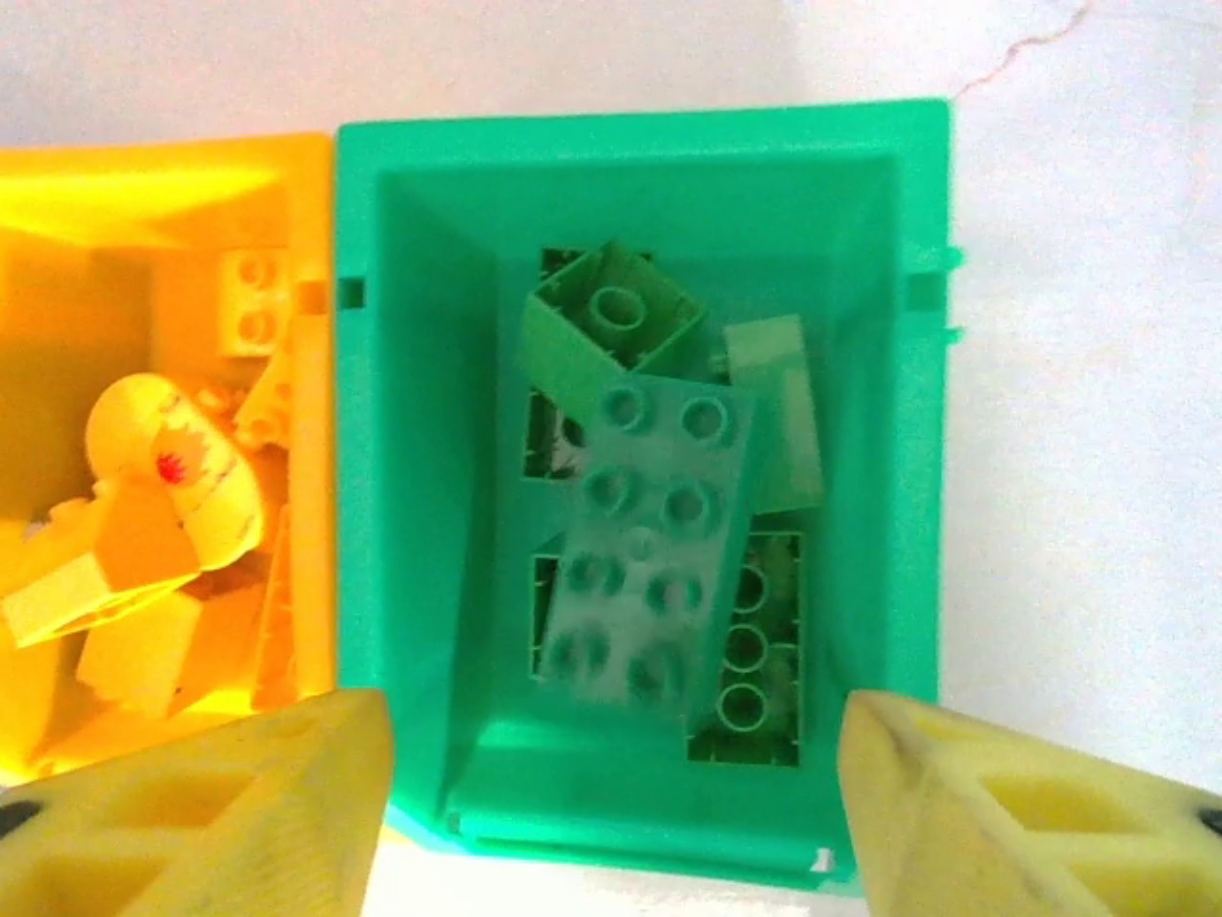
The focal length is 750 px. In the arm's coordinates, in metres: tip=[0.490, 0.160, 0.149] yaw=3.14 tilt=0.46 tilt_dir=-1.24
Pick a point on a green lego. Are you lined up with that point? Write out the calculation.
Green lego: pixel (608, 316)
Where the gripper would land: (667, 605)
Error right in the image ~ -0.017 m
Error up in the image ~ 0.066 m
Image right, in the arm's axes = (cos(yaw), sin(yaw)) = (cos(3.14), sin(3.14)) = (-1.000, 0.002)
Image up, in the arm's axes = (-sin(yaw), cos(yaw)) = (-0.002, -1.000)
Move = error right * image right + error up * image up = -0.017 * (-1.000, 0.002) + 0.066 * (-0.002, -1.000) = (0.017, -0.066) m
New position = tip + move = (0.490, 0.160) + (0.017, -0.066) = (0.507, 0.094) m
Distance to move = sqrt(0.017**2 + (-0.066)**2) = 0.068 m
Lined up (within 0.02 m)? 0.068 >= 0.02, so no
